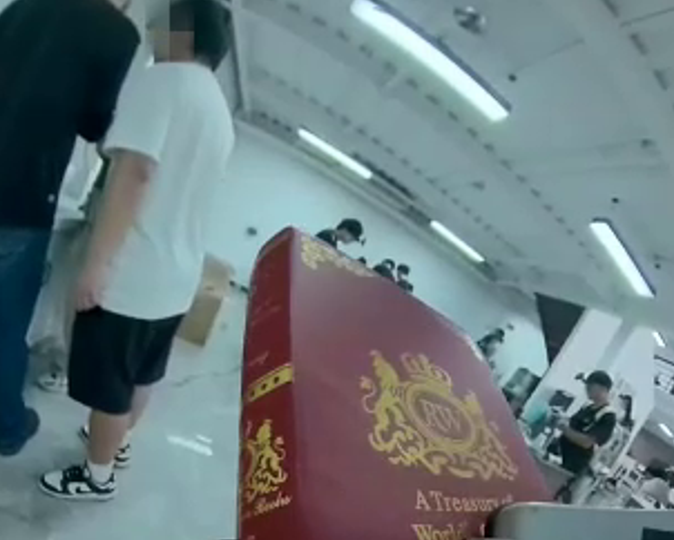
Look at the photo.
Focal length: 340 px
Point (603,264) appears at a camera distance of 351.0 cm.
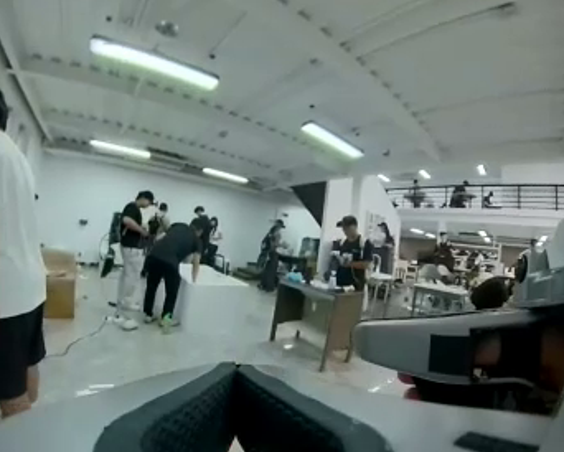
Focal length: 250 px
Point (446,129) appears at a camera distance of 306.6 cm.
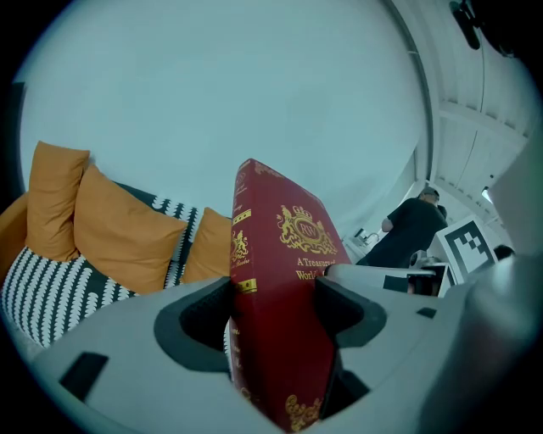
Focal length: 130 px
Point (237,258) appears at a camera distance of 8.5 cm.
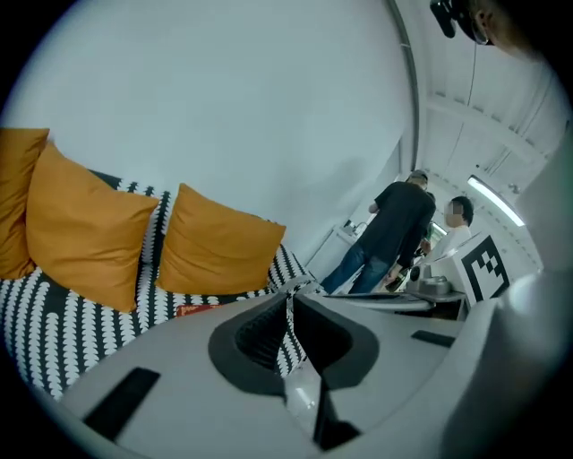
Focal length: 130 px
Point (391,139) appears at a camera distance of 111.9 cm.
